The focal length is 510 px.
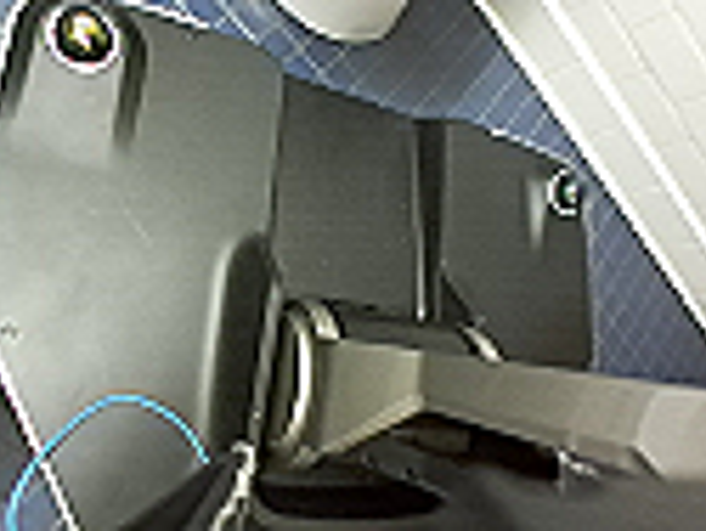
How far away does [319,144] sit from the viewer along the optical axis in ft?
1.76

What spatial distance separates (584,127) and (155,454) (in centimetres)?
104.7

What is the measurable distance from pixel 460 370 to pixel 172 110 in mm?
325

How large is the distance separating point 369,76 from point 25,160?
62.7cm

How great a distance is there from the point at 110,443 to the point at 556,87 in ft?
3.41

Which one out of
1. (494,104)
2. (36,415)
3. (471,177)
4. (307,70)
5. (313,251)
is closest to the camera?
(36,415)

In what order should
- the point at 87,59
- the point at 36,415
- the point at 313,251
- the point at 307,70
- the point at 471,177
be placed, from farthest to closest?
1. the point at 307,70
2. the point at 471,177
3. the point at 313,251
4. the point at 87,59
5. the point at 36,415

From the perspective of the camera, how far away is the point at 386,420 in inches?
11.29

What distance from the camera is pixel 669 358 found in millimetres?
1210

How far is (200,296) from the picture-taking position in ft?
1.32

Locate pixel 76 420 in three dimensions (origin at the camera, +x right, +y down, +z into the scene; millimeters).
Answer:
(-191, 107, 331)

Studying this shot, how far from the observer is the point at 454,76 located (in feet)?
3.15

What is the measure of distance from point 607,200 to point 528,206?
627 millimetres

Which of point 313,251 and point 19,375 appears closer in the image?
point 19,375

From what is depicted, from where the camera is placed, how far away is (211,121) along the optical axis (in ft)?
1.44

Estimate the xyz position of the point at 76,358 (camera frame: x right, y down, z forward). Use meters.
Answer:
(-0.200, 0.067, 0.348)

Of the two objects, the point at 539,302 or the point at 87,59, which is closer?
the point at 87,59

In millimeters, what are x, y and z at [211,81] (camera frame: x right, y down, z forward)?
(-126, -164, 446)

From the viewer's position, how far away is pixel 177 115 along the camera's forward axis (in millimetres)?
425

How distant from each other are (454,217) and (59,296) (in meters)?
0.39

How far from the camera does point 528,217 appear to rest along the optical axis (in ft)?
2.02

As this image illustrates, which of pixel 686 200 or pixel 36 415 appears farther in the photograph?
pixel 686 200

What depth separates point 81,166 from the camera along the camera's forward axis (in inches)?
14.88
